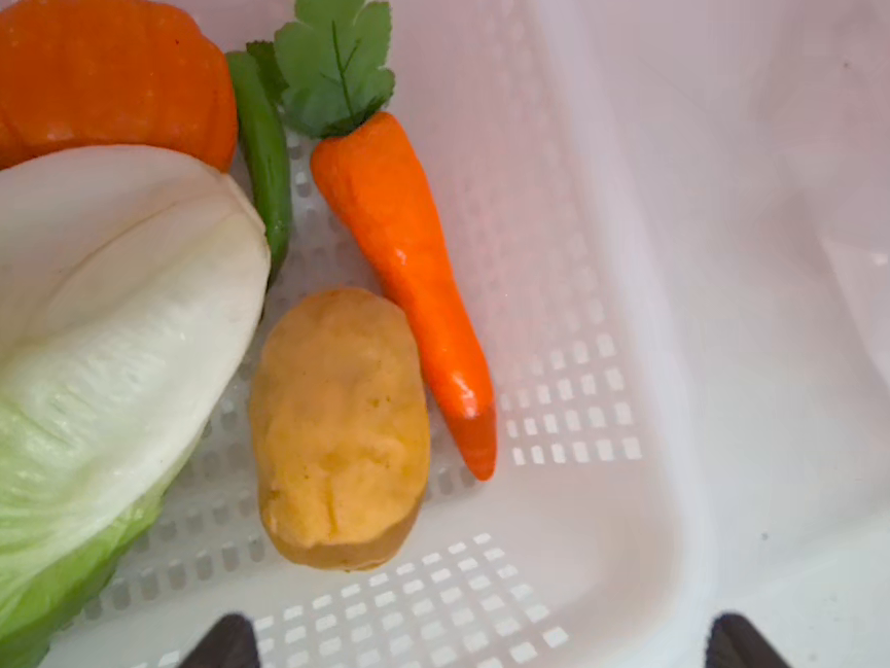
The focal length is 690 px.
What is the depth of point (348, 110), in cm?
27.3
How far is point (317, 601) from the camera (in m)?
0.259
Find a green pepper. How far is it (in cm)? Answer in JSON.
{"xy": [252, 65], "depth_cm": 27.1}
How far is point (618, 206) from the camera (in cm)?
21.8
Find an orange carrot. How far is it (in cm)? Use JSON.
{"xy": [368, 172], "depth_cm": 26.1}
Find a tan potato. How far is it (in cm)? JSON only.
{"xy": [334, 395], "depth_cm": 22.4}
